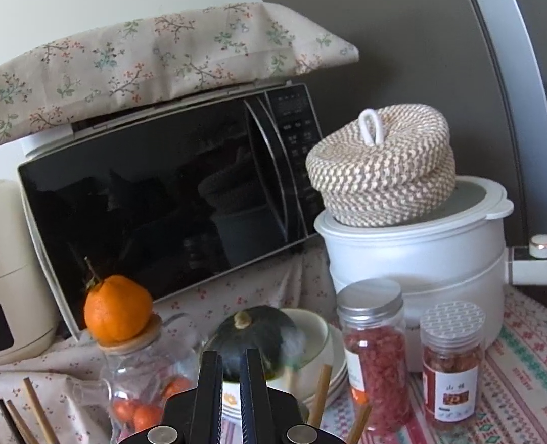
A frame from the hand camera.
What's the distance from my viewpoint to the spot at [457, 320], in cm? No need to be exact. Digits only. 28
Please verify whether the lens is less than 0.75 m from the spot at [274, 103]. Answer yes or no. Yes
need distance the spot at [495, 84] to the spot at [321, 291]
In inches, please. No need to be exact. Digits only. 19
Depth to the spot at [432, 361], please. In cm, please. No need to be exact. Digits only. 28
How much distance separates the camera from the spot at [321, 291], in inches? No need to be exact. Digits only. 26
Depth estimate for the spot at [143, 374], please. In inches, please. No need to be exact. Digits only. 16
